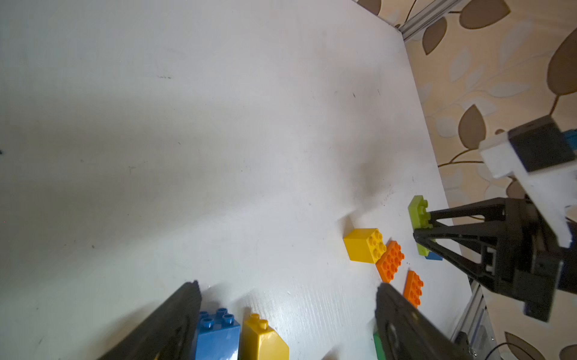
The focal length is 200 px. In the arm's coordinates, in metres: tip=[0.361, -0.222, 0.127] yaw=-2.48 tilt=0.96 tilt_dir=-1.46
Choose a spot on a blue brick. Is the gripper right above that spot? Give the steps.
Blue brick: at (217, 334)
Going straight down, the gripper lands at: (214, 271)
Gap right in the picture ≈ -0.004 m
Gap up in the picture ≈ -0.036 m
Picture right, in the arm's axes = (cos(yaw), sin(yaw)) = (cos(-2.48), sin(-2.48)) = (-0.789, -0.614)
Picture up, in the arm's axes = (-sin(yaw), cos(yaw)) = (0.614, -0.789)
Move = gap right · picture right + gap up · picture up = -0.004 · (-0.789, -0.614) + (-0.036) · (0.614, -0.789) = (-0.019, 0.031) m
New position = tip + move = (0.361, -0.222) + (-0.019, 0.031) = (0.342, -0.191) m
Length of the move = √((-0.019)² + 0.031²) = 0.036 m
Lined up (within 0.02 m)? 0.036 ≥ 0.02, so no
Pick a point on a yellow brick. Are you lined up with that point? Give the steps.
Yellow brick: at (363, 241)
Going straight down, the gripper lands at: (214, 271)
Gap right in the picture ≈ 0.179 m
Gap up in the picture ≈ 0.025 m
Picture right, in the arm's axes = (cos(yaw), sin(yaw)) = (cos(-2.48), sin(-2.48)) = (-0.789, -0.614)
Picture up, in the arm's axes = (-sin(yaw), cos(yaw)) = (0.614, -0.789)
Move = gap right · picture right + gap up · picture up = 0.179 · (-0.789, -0.614) + 0.025 · (0.614, -0.789) = (-0.126, -0.130) m
New position = tip + move = (0.361, -0.222) + (-0.126, -0.130) = (0.235, -0.352) m
Length of the move = √((-0.126)² + (-0.130)²) = 0.181 m
Lined up (within 0.02 m)? 0.181 ≥ 0.02, so no
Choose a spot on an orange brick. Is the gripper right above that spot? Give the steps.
Orange brick: at (387, 264)
Going straight down, the gripper lands at: (214, 271)
Gap right in the picture ≈ 0.262 m
Gap up in the picture ≈ -0.005 m, ignoring height (the point only appears above the landing spot because of the viewpoint)
Picture right, in the arm's axes = (cos(yaw), sin(yaw)) = (cos(-2.48), sin(-2.48)) = (-0.789, -0.614)
Picture up, in the arm's axes = (-sin(yaw), cos(yaw)) = (0.614, -0.789)
Move = gap right · picture right + gap up · picture up = 0.262 · (-0.789, -0.614) + (-0.005) · (0.614, -0.789) = (-0.210, -0.157) m
New position = tip + move = (0.361, -0.222) + (-0.210, -0.157) = (0.151, -0.379) m
Length of the move = √((-0.210)² + (-0.157)²) = 0.262 m
Lined up (within 0.02 m)? 0.262 ≥ 0.02, so no
